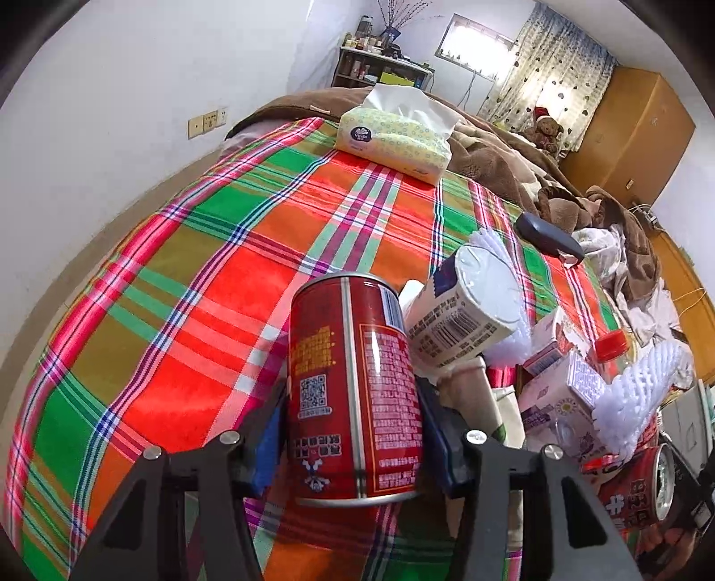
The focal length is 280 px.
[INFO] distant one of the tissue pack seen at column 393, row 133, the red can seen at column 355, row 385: The tissue pack
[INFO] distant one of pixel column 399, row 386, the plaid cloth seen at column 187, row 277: The plaid cloth seen at column 187, row 277
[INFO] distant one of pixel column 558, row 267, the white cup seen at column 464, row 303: Pixel column 558, row 267
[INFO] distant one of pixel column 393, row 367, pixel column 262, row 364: Pixel column 262, row 364
